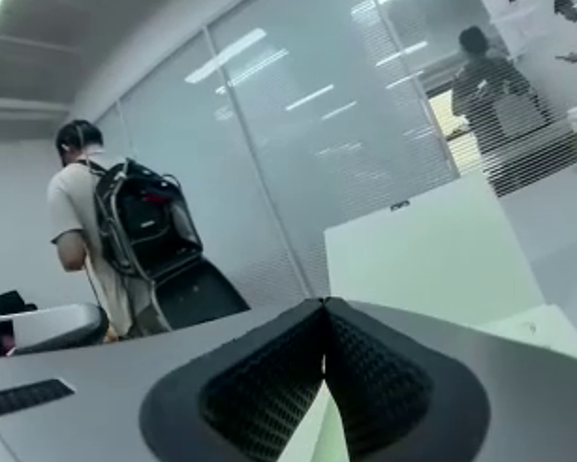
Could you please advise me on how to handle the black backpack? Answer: Close its open flap before moving it, so that nothing falls out.
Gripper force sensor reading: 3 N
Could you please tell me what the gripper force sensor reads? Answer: It reads 3 N.
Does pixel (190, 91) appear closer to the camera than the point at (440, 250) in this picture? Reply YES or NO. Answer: NO
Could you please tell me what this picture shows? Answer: It shows a tilted view past a dark gripper into a room with glass panels and blinds, where a person stands with an open black backpack on their back.
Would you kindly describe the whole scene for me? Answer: The view is tilted, with a dark gripper with textured inner pads at the bottom. A person in a light top wearing an open black backpack stands on the left, facing away, and a pale, flat-sided object stands behind the gripper. Glass panels with blinds run across the background, reflecting ceiling lights, and another dark-haired figure appears at the upper right.
